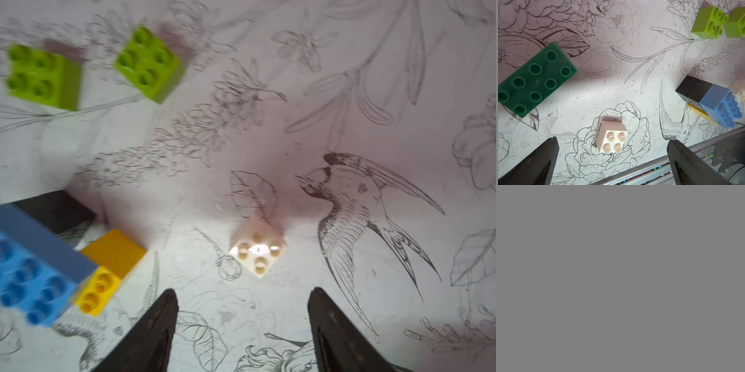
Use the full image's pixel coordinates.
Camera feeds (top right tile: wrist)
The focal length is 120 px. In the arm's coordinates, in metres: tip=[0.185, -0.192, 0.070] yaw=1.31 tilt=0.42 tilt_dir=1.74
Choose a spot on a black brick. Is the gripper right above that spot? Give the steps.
Black brick: pixel (692, 89)
Where the gripper would land: (595, 108)
Offset right in the image ≈ 0.142 m
Offset up in the image ≈ 0.012 m
Image right, in the arm's axes = (cos(yaw), sin(yaw)) = (cos(1.31), sin(1.31)) = (0.258, 0.966)
Image up, in the arm's axes = (-sin(yaw), cos(yaw)) = (-0.966, 0.258)
Move = offset right * image right + offset up * image up = 0.142 * (0.258, 0.966) + 0.012 * (-0.966, 0.258) = (0.025, 0.140) m
Target = tip + move = (0.185, -0.192) + (0.025, 0.140) = (0.210, -0.052) m
Distance to move = sqrt(0.025^2 + 0.140^2) = 0.142 m
Lined up (within 0.02 m)? 0.142 >= 0.02, so no
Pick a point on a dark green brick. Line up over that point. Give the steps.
Dark green brick: pixel (533, 80)
Where the gripper would land: (595, 108)
Offset right in the image ≈ -0.055 m
Offset up in the image ≈ 0.047 m
Image right, in the arm's axes = (cos(yaw), sin(yaw)) = (cos(1.31), sin(1.31)) = (0.258, 0.966)
Image up, in the arm's axes = (-sin(yaw), cos(yaw)) = (-0.966, 0.258)
Move = offset right * image right + offset up * image up = -0.055 * (0.258, 0.966) + 0.047 * (-0.966, 0.258) = (-0.060, -0.041) m
Target = tip + move = (0.185, -0.192) + (-0.060, -0.041) = (0.125, -0.233) m
Distance to move = sqrt((-0.060)^2 + (-0.041)^2) = 0.073 m
Lined up before the move (within 0.02 m)? 0.073 >= 0.02, so no
